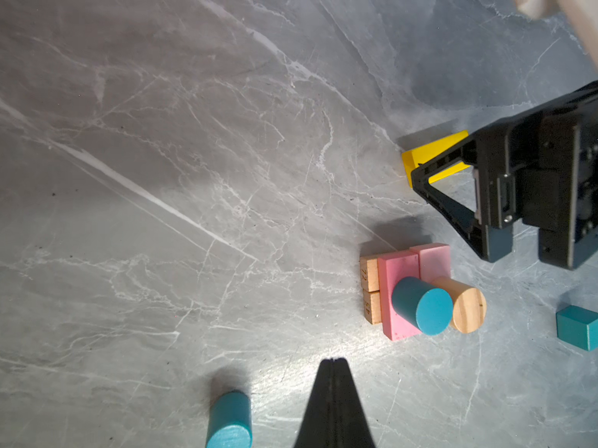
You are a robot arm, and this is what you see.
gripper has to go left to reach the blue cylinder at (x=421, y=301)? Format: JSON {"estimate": false}
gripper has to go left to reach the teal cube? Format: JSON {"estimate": false}
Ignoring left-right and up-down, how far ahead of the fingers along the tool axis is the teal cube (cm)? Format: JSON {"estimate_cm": 14.1}
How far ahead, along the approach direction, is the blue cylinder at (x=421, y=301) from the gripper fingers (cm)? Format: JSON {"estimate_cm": 6.7}
